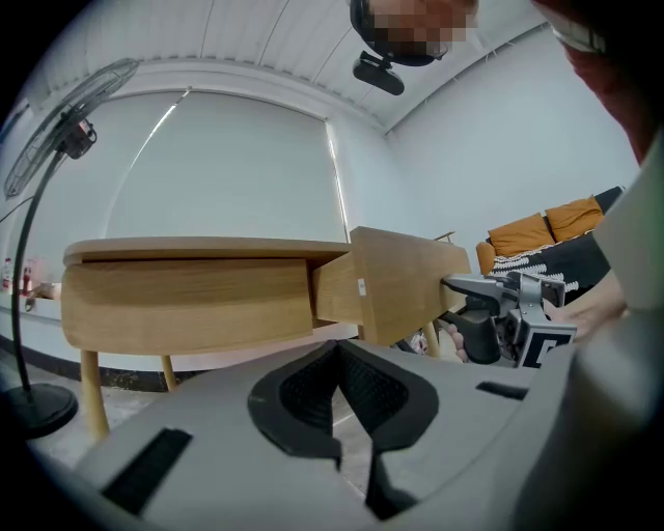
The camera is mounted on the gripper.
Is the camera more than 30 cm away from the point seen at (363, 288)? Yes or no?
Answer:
no
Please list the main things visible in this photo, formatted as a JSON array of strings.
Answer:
["wooden table with drawers", "standing fan", "sofa", "cushions", "window blinds", "robotic grippers", "person"]
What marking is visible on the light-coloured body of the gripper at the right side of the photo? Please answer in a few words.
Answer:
A black and white square marker.
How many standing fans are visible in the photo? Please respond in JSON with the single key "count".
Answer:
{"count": 1}
